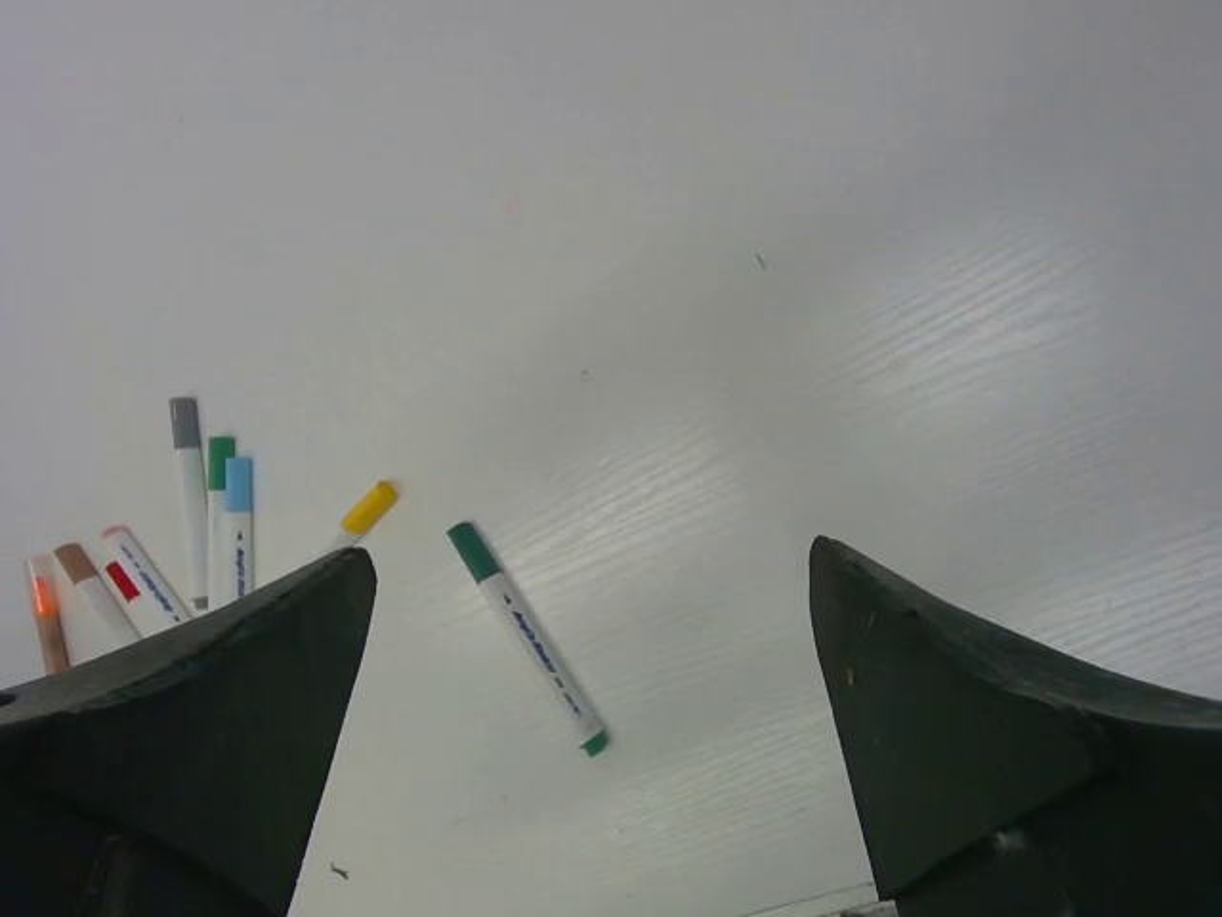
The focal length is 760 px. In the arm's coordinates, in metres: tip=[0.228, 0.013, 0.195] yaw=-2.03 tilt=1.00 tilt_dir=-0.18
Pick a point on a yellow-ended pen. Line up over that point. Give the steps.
Yellow-ended pen: pixel (363, 516)
Going straight down, the gripper lands at: (774, 536)
Gap right in the picture ≈ -0.207 m
Gap up in the picture ≈ 0.010 m
Picture right, in the arm's axes = (cos(yaw), sin(yaw)) = (cos(-2.03), sin(-2.03)) = (-0.443, -0.896)
Picture up, in the arm's axes = (-sin(yaw), cos(yaw)) = (0.896, -0.443)
Move = gap right × picture right + gap up × picture up = -0.207 × (-0.443, -0.896) + 0.010 × (0.896, -0.443) = (0.101, 0.181) m
New position = tip + move = (0.228, 0.013) + (0.101, 0.181) = (0.329, 0.194) m
Length of the move = √(0.101² + 0.181²) = 0.207 m
Lined up to begin with (within 0.02 m)? 0.207 ≥ 0.02, so no
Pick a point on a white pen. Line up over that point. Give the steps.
White pen: pixel (184, 411)
Going straight down, the gripper lands at: (774, 536)
Gap right in the picture ≈ -0.334 m
Gap up in the picture ≈ 0.073 m
Picture right, in the arm's axes = (cos(yaw), sin(yaw)) = (cos(-2.03), sin(-2.03)) = (-0.443, -0.896)
Picture up, in the arm's axes = (-sin(yaw), cos(yaw)) = (0.896, -0.443)
Move = gap right × picture right + gap up × picture up = -0.334 × (-0.443, -0.896) + 0.073 × (0.896, -0.443) = (0.213, 0.267) m
New position = tip + move = (0.228, 0.013) + (0.213, 0.267) = (0.441, 0.280) m
Length of the move = √(0.213² + 0.267²) = 0.342 m
Lined up to begin with (within 0.02 m)? 0.342 ≥ 0.02, so no
